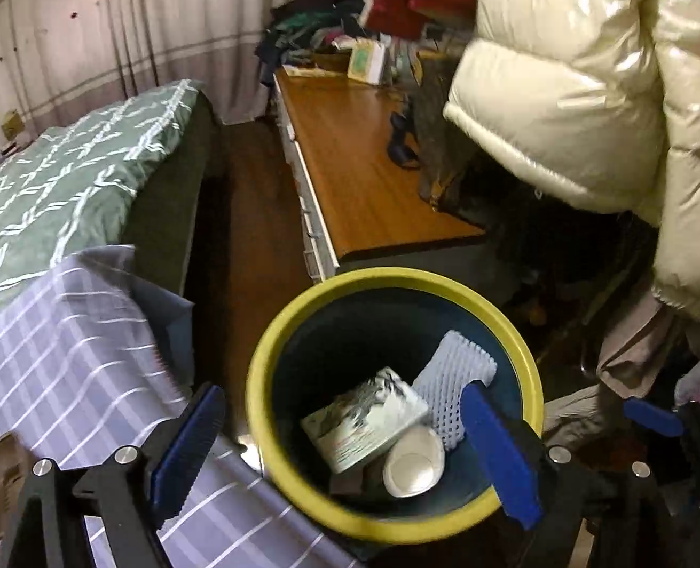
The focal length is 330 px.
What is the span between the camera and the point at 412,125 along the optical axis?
776 mm

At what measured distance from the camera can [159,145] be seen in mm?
851

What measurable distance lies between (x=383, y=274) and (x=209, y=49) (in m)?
2.604

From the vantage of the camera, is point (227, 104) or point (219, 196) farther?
point (227, 104)

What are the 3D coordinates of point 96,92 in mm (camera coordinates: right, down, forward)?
(-2017, -1603, 1710)

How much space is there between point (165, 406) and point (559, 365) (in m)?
0.570

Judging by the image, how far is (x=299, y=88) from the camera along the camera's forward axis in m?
1.187

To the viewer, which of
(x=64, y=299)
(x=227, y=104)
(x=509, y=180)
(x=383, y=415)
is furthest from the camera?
(x=227, y=104)

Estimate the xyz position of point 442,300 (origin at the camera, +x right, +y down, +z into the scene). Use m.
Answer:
(0.089, 0.015, 0.307)

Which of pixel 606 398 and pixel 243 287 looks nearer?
pixel 606 398

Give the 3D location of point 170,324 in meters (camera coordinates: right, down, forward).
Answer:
(-0.216, 0.046, 0.352)

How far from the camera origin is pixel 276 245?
1427mm

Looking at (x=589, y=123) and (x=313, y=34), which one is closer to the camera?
(x=589, y=123)

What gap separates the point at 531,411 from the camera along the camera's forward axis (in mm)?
219

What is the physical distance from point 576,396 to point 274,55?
80.87 inches

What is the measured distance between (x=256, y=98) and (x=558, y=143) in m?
2.614

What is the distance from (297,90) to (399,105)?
0.441 metres

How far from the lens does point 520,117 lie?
243mm

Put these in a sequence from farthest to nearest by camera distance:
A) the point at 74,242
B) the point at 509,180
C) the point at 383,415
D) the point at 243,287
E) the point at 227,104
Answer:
the point at 227,104
the point at 243,287
the point at 74,242
the point at 509,180
the point at 383,415

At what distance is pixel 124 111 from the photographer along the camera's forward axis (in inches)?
46.62

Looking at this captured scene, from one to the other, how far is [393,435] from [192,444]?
27.5 centimetres

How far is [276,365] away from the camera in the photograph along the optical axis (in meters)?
0.247

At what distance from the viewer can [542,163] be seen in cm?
24.4
